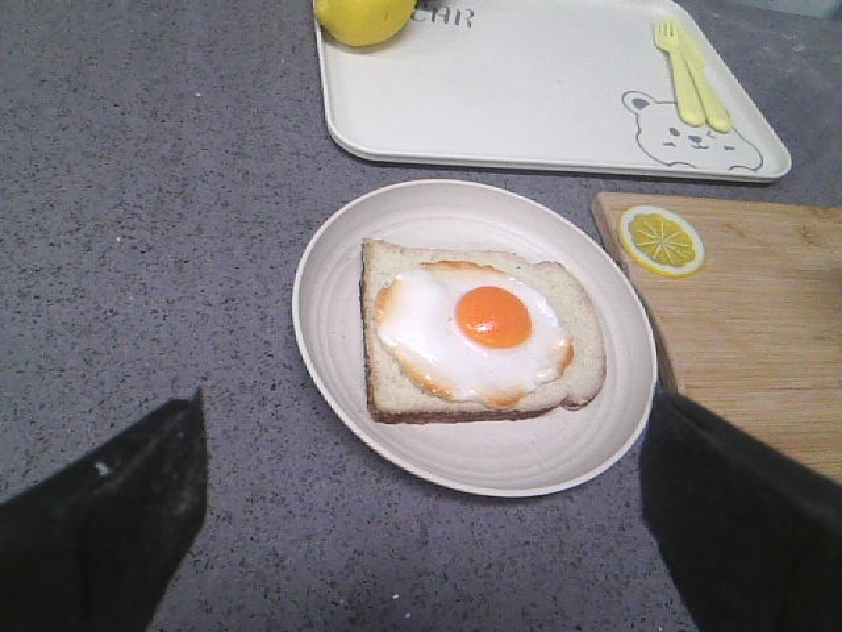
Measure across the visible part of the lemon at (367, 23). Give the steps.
Physical size ~ 6.6 cm
Edges: (320, 23), (405, 23)
Size in the image = 405 - 320 = 85 px
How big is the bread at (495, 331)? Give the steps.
Physical size ~ 13.5 cm
Edges: (363, 331), (600, 331)
Size in the image = 600 - 363 = 237 px
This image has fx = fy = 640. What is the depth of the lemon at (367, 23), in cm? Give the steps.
Distance = focal length * physical size / size in the image = 640 * 6.6 / 85 = 49.7 cm
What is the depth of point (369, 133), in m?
0.448
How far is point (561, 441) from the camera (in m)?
0.332
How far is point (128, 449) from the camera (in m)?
0.082
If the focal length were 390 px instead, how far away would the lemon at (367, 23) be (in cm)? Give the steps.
Distance = focal length * physical size / size in the image = 390 * 6.6 / 85 = 30.3 cm
